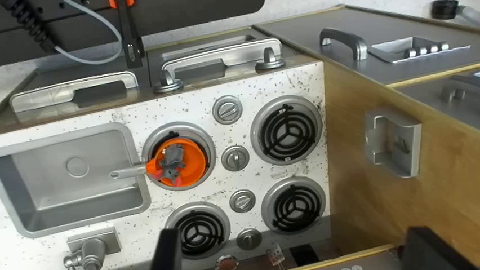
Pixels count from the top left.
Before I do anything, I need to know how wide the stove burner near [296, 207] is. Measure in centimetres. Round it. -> Something like 10 centimetres.
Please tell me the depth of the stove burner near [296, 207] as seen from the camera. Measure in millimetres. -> The stove burner near [296, 207] sits about 837 millimetres away.
